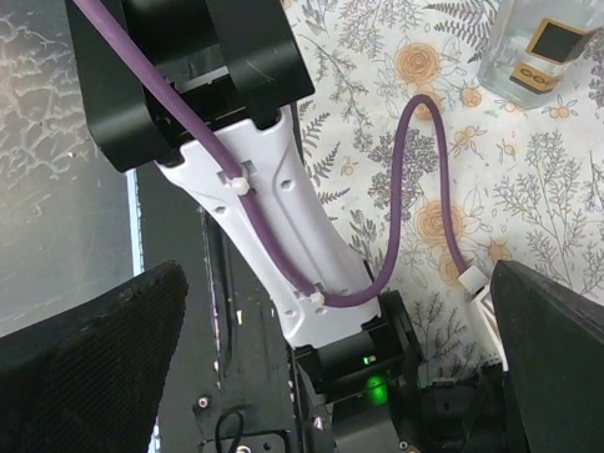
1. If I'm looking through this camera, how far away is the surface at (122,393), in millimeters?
About 111 millimeters.
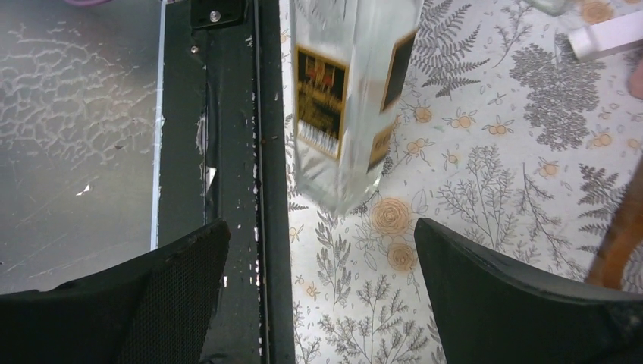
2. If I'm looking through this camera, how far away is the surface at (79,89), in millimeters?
About 435 millimeters.
